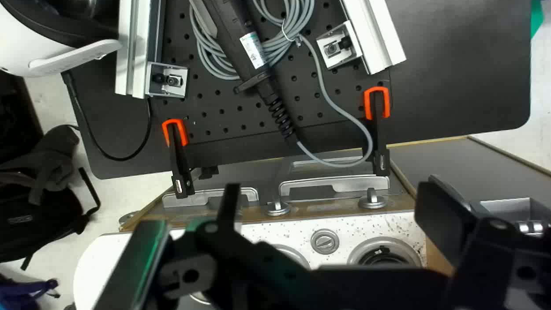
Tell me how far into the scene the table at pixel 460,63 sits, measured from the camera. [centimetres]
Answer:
37.9 centimeters
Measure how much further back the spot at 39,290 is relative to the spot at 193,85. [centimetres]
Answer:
97.7 centimeters
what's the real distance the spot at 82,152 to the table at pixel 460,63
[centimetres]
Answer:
134.0 centimeters
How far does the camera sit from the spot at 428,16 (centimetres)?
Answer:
37.2 centimeters
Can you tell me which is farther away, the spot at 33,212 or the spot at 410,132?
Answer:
the spot at 33,212
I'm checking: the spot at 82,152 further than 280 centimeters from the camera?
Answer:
no
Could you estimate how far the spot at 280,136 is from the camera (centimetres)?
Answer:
43.8 centimeters
